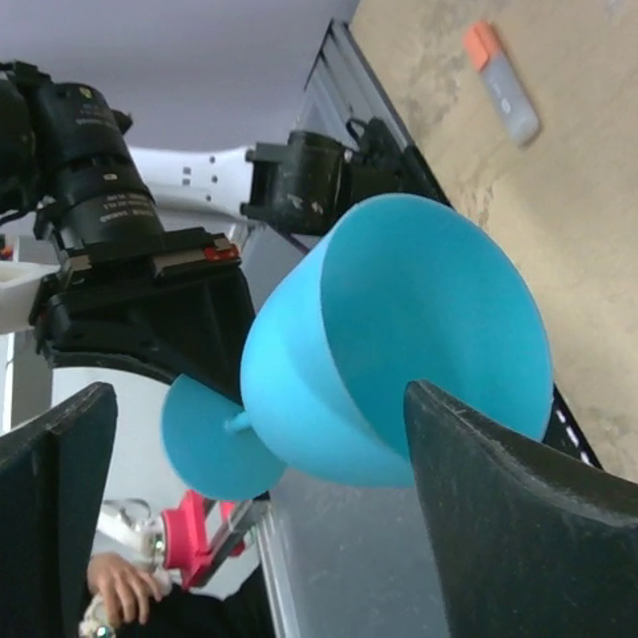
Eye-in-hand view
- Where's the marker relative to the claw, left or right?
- Hmm, right.
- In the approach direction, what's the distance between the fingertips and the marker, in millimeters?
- About 375 millimetres along the axis.
